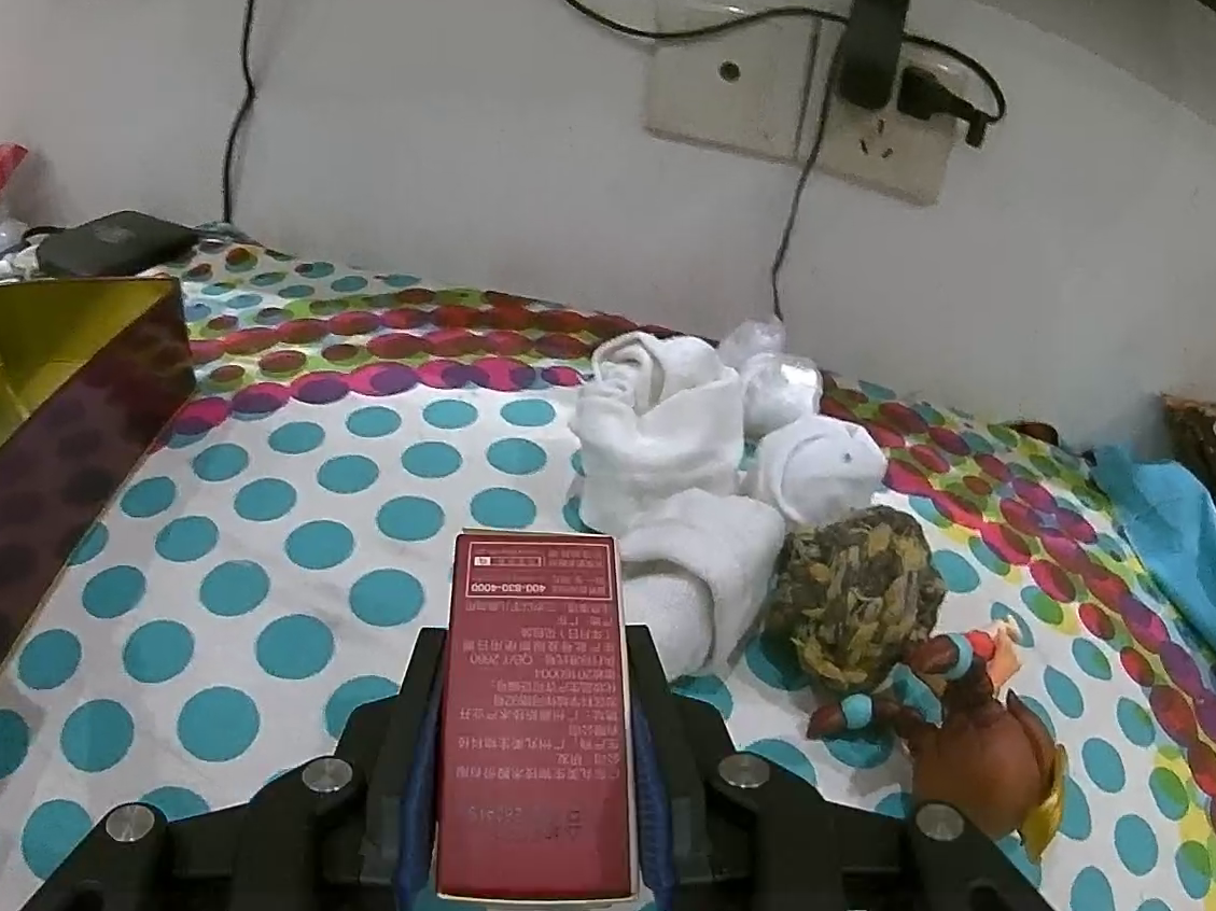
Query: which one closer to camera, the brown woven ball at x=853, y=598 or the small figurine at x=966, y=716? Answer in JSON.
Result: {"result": "small figurine"}
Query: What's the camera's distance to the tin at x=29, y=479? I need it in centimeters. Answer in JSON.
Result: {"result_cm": 17.0}
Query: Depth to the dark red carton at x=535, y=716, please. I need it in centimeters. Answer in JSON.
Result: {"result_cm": 9.1}
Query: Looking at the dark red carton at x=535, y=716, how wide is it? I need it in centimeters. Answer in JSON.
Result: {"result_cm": 2.8}
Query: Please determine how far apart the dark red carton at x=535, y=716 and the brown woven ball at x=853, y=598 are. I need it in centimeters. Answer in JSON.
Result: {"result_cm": 11.0}
